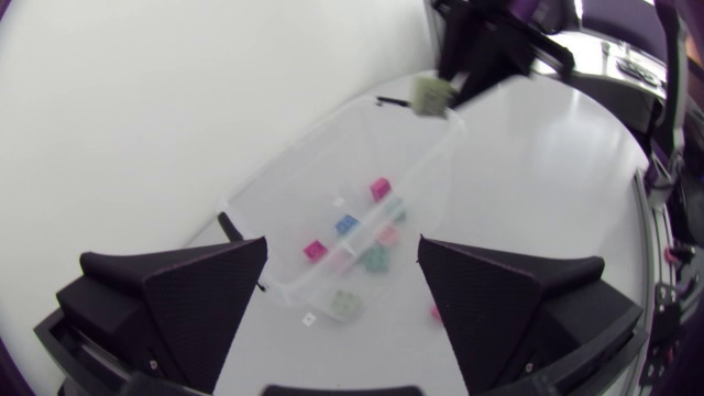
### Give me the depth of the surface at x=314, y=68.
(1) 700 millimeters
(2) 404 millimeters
(1)

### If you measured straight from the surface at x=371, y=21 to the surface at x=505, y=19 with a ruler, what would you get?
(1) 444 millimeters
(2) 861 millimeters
(2)

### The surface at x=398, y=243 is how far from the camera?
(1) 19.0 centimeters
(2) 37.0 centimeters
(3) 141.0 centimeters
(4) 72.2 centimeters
(2)

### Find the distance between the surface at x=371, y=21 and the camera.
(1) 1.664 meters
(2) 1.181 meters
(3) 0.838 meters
(3)

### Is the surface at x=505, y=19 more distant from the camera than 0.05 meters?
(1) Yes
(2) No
(1)

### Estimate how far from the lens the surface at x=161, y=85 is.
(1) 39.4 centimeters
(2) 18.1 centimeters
(1)

